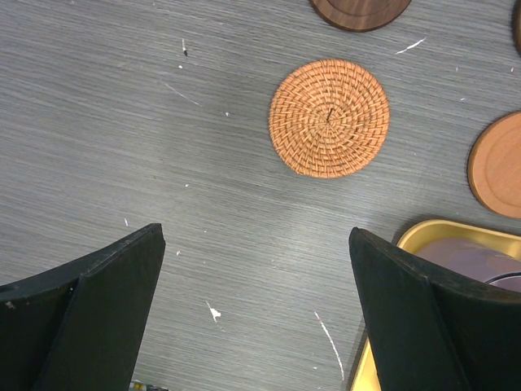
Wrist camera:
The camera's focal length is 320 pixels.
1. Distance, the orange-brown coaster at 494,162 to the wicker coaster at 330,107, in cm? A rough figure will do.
14 cm
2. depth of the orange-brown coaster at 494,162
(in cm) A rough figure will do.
26 cm
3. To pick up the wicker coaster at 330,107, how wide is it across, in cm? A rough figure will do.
10 cm
